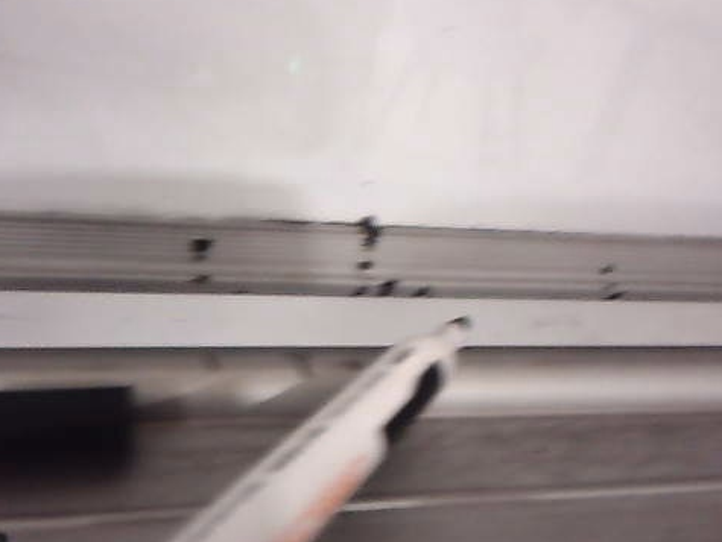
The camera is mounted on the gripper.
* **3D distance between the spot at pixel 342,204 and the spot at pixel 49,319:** 67 millimeters
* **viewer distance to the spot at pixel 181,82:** 130 millimeters
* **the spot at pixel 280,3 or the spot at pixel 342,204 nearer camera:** The spot at pixel 280,3
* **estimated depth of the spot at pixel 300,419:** 150 millimeters
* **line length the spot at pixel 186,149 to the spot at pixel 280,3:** 33 millimeters
